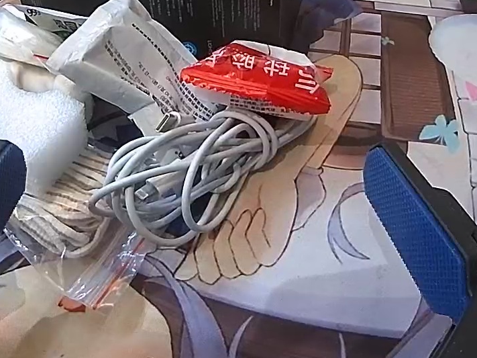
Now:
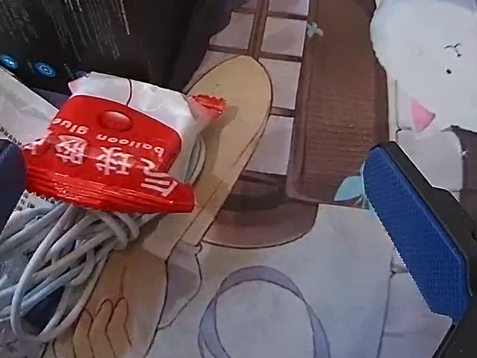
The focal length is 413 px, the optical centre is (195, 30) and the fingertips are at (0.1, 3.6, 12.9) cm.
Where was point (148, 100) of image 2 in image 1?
[284, 54]
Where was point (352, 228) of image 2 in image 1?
[436, 158]
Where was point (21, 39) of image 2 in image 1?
[176, 18]
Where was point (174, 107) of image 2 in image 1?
[303, 61]
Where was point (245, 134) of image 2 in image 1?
[345, 99]
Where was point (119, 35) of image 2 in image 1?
[263, 8]
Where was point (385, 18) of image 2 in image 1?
[439, 35]
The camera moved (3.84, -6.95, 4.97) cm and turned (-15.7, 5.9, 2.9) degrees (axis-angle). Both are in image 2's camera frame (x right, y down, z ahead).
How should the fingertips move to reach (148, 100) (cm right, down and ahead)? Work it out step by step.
In image 1: (284, 54)
Lens distortion: small
Without the rotation = (284, 54) rotated by (15.7, -5.9, -2.9) degrees = (240, -64)
Shift in y = -64 - 100 = -164 px
Pixels from centre = -64 - 30 = -94 px
Depth = (focal length * move down - pixels from centre * move ahead) / shift = (413 * (-6.95) - (-94) * 4.97) / (-164) = (-2870.35 - (-467.18)) / (-164) = -2403.17 / (-164) = 14.7 cm
Right of the camera = (x - centre x) * depth / focal length = (148 - 195) * 14.7 / 413 = -1.7 cm
Down from the camera = (y - centre y) * depth / focal length = (100 - 30) * 14.7 / 413 = 2.5 cm
Offset = (right, down, depth) - fingertips = (-1.7, 2.5, 14.7) - (0.1, 3.6, 12.9) = (-1.8, -1.1, 1.8) cm
Would the fingertips close on that exact spot? no
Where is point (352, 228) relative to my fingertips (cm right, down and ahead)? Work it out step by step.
In image 1: (436, 158)
Lens distortion: significant, but it mostly cancels in the depth
Without the rotation = (436, 158) rotated by (15.7, -5.9, -2.9) degrees = (377, 27)
Shift in y = 27 - 228 = -201 px
Pixels from centre = 27 - 30 = -3 px
Depth = (focal length * move down - pixels from centre * move ahead) / shift = (413 * (-6.95) - (-3) * 4.97) / (-201) = (-2870.35 - (-14.91)) / (-201) = -2855.44 / (-201) = 14.2 cm
Right of the camera: about 6.2 cm
Down from the camera: about 7.8 cm
Offset = (right, down, depth) - fingertips = (6.2, 7.8, 14.2) - (0.1, 3.6, 12.9) = (6.1, 4.2, 1.3) cm
Would the fingertips close on that exact spot? no
